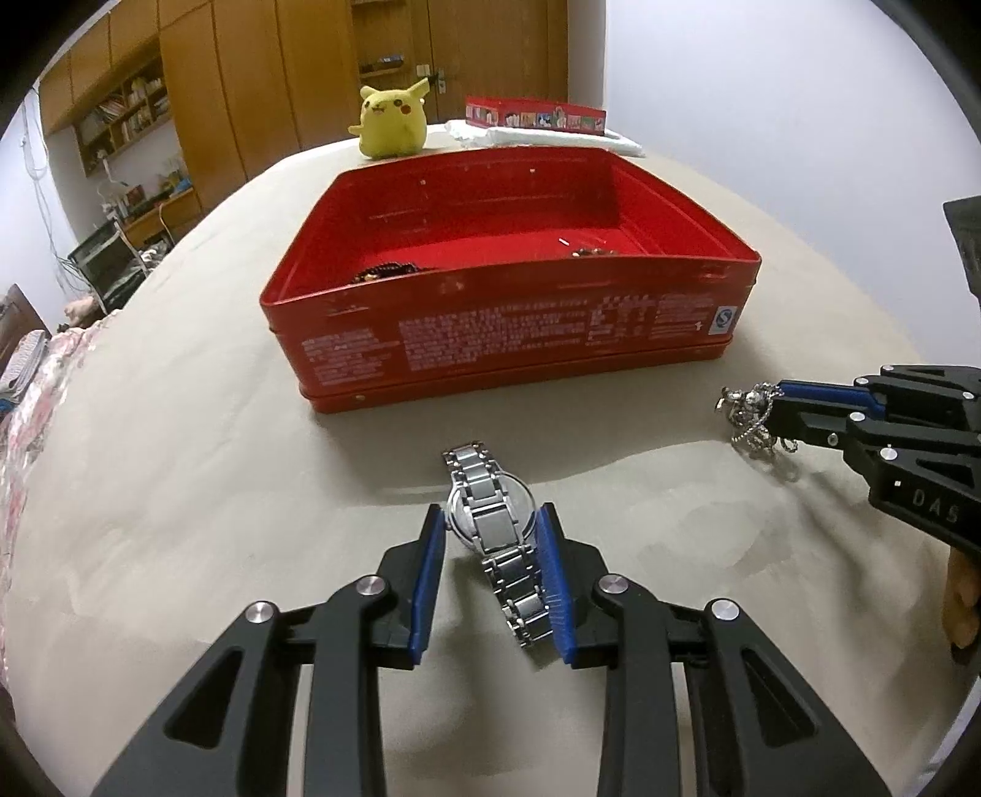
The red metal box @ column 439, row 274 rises 6.5 centimetres from the table.
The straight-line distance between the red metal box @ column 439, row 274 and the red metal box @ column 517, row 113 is 65.5 centimetres.
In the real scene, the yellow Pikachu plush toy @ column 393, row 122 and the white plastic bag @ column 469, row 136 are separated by 15.6 centimetres, point to point.
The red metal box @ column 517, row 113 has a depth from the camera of 53.0 centimetres.
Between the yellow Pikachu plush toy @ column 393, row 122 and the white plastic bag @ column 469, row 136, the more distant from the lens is the white plastic bag.
